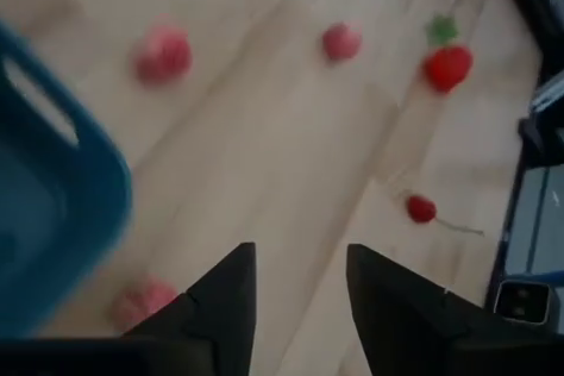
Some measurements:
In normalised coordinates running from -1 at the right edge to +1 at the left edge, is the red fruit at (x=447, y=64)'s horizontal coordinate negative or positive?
Negative.
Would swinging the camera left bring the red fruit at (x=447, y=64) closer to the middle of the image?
No.
